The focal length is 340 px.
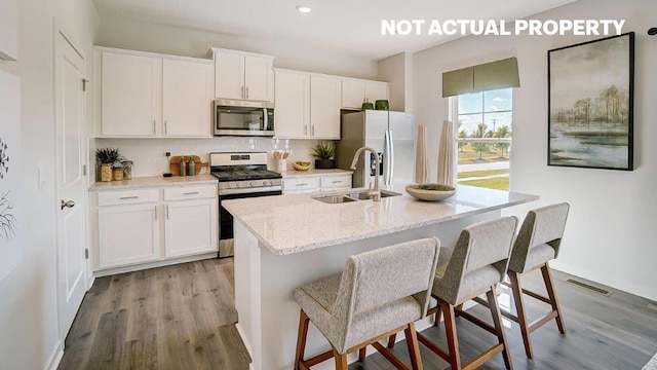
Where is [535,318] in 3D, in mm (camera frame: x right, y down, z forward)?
(1544, 992, 2547)

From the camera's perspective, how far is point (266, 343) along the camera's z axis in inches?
68.6

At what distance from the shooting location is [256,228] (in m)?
1.61

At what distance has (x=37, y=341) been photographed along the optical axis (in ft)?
5.67

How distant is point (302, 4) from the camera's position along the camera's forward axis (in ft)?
11.0

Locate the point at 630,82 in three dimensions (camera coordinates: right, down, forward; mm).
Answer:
(2557, -864, 2887)

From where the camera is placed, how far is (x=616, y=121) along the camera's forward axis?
299 centimetres

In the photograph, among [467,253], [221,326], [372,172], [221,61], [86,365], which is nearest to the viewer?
[467,253]

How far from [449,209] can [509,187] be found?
2.31 m

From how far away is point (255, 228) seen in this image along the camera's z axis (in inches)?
63.5

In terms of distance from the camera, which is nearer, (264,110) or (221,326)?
(221,326)

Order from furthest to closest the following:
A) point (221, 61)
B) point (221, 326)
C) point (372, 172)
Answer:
point (372, 172) > point (221, 61) > point (221, 326)

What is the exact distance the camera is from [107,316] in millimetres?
2578

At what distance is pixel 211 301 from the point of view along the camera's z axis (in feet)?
9.29

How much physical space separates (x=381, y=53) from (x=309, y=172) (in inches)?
84.5

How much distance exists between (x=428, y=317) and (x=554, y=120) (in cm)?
242

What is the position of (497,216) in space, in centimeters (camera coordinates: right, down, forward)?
(142, 26, 288)

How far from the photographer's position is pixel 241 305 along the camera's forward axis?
2.31m

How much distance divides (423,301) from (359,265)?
521mm

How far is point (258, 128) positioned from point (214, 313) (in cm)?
235

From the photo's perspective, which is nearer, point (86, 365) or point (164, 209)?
point (86, 365)

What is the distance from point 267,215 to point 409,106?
380cm

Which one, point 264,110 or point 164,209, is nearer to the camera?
point 164,209
